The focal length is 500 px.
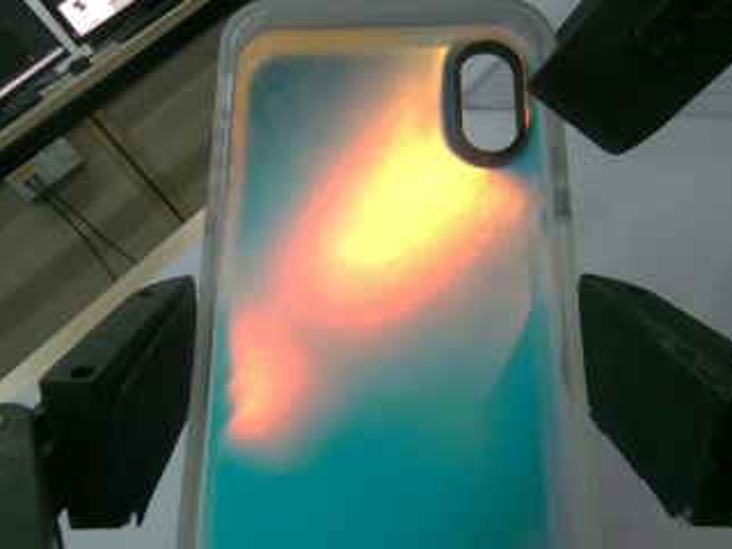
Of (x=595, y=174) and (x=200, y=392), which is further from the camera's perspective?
(x=595, y=174)

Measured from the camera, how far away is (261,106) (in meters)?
0.10

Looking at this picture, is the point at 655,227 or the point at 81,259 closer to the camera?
the point at 655,227

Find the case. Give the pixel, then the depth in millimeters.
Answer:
[383, 284], 94 millimeters

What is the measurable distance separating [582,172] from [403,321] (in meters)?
0.19

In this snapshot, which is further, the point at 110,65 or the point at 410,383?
the point at 110,65

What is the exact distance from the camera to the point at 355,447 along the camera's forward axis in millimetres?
86

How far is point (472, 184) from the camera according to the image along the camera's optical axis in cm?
9.9

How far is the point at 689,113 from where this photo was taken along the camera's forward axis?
0.780 feet

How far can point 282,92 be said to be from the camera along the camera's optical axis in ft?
0.33

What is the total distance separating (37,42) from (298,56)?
5.573 ft

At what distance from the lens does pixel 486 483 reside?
3.41 inches

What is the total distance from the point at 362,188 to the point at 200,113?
1.47 metres

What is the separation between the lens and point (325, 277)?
0.306 feet

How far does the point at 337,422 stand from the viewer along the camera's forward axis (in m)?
0.09

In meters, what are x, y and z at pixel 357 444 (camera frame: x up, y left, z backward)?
(-0.030, 0.002, -0.086)

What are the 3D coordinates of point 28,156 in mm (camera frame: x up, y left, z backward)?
(287, 821, -1154)
